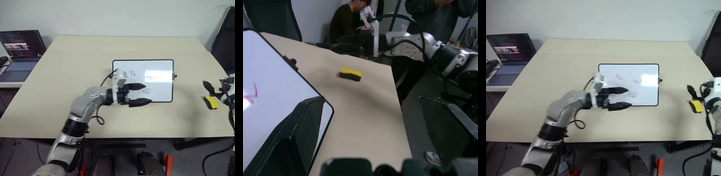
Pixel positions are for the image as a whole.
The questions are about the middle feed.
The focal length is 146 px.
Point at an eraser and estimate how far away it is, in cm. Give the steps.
Location: (350, 73)
Edge pixels: (339, 71), (361, 76)
Apparent size = √((361 − 339)² + (76 − 71)²) = 23 px
Real size ≈ 6.9 cm
Distance = focal length × real size / apparent size = 146 × 6.9 / 23 = 43.8 cm
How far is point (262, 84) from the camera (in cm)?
19.7
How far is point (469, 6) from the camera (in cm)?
89.8
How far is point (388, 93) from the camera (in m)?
0.432
